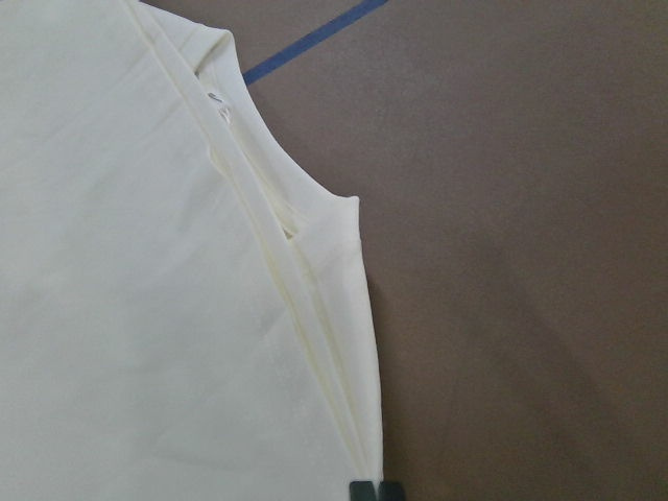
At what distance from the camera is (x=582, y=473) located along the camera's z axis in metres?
0.197

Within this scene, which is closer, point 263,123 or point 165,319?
point 165,319

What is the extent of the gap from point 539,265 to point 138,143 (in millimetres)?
239

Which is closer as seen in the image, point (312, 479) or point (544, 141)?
point (312, 479)

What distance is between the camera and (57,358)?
0.864ft

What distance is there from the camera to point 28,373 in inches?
10.43

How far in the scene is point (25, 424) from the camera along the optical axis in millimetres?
256

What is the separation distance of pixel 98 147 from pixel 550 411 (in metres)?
0.292

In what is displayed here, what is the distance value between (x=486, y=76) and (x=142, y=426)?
0.258 metres

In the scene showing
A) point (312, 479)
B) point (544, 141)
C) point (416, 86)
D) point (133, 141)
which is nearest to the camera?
point (312, 479)

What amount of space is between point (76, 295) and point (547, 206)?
0.257 meters

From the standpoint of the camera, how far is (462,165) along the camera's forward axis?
25.1 centimetres

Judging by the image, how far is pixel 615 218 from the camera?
0.744 feet

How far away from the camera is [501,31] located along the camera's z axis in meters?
0.272

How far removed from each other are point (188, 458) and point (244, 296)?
8.2cm

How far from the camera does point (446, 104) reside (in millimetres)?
265

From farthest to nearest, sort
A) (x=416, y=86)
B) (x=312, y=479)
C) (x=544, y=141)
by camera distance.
(x=416, y=86) → (x=544, y=141) → (x=312, y=479)

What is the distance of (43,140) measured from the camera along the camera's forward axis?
31.7 cm

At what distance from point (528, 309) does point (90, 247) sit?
0.240 m

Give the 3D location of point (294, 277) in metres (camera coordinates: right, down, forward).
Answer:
(-0.021, 0.014, 0.246)

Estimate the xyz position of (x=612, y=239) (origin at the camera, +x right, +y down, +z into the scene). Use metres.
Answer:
(0.129, -0.004, 0.224)

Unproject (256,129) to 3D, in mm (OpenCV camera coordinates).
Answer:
(-46, -69, 282)

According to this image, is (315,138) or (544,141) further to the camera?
(315,138)
